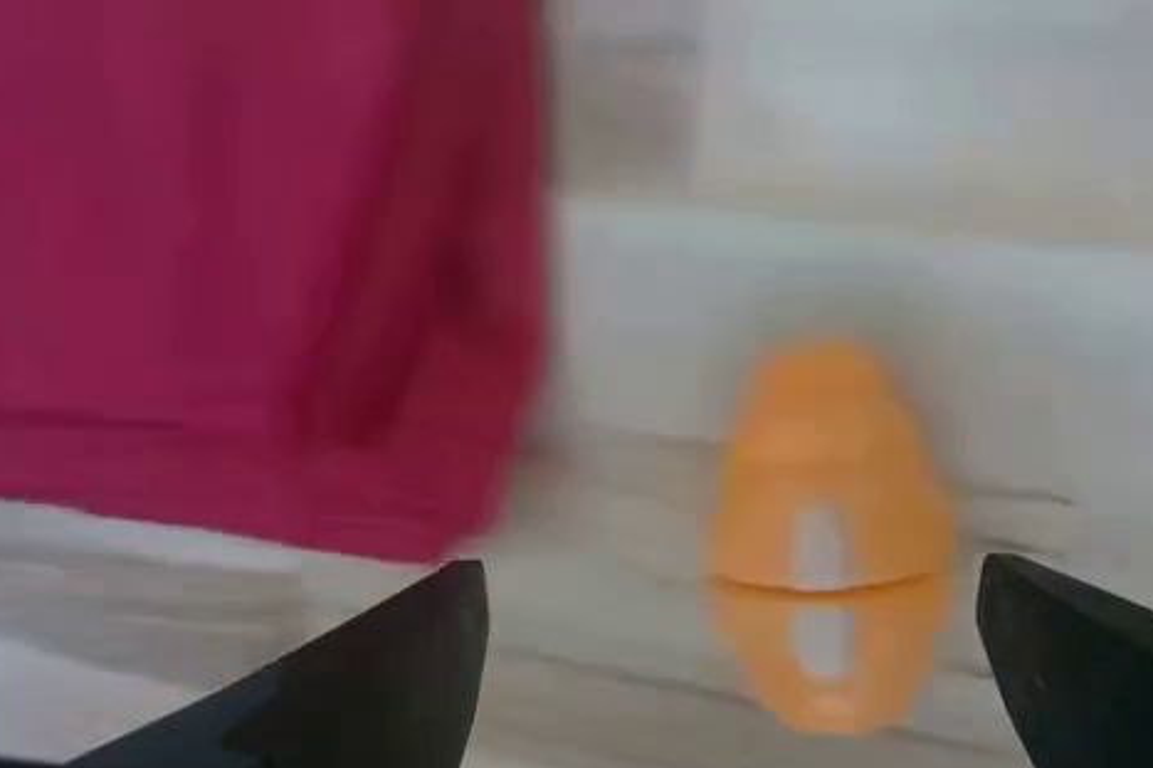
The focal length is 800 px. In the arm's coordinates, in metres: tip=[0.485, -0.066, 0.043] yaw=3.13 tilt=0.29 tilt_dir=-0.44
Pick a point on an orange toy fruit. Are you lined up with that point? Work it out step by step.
Orange toy fruit: pixel (835, 517)
Where the gripper would land: (762, 527)
Gap right in the picture: about 0.012 m
Gap up in the picture: about 0.002 m
Picture right, in the arm's axes = (cos(yaw), sin(yaw)) = (cos(3.13), sin(3.13)) = (-1.000, 0.012)
Picture up, in the arm's axes = (-sin(yaw), cos(yaw)) = (-0.012, -1.000)
Move = gap right * picture right + gap up * picture up = 0.012 * (-1.000, 0.012) + 0.002 * (-0.012, -1.000) = (-0.012, -0.002) m
New position = tip + move = (0.485, -0.066) + (-0.012, -0.002) = (0.473, -0.068) m
Distance to move = sqrt((-0.012)^2 + (-0.002)^2) = 0.012 m
Lined up (within 0.02 m)? 0.012 < 0.02, so yes
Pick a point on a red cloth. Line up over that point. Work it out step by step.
Red cloth: pixel (203, 188)
Where the gripper would land: (762, 527)
Gap right in the picture: about -0.120 m
Gap up in the picture: about 0.057 m
Picture right, in the arm's axes = (cos(yaw), sin(yaw)) = (cos(3.13), sin(3.13)) = (-1.000, 0.012)
Picture up, in the arm's axes = (-sin(yaw), cos(yaw)) = (-0.012, -1.000)
Move = gap right * picture right + gap up * picture up = -0.120 * (-1.000, 0.012) + 0.057 * (-0.012, -1.000) = (0.119, -0.058) m
New position = tip + move = (0.485, -0.066) + (0.119, -0.058) = (0.604, -0.124) m
Distance to move = sqrt(0.119^2 + (-0.058)^2) = 0.132 m
Lined up to begin with (within 0.02 m)? 0.132 >= 0.02, so no
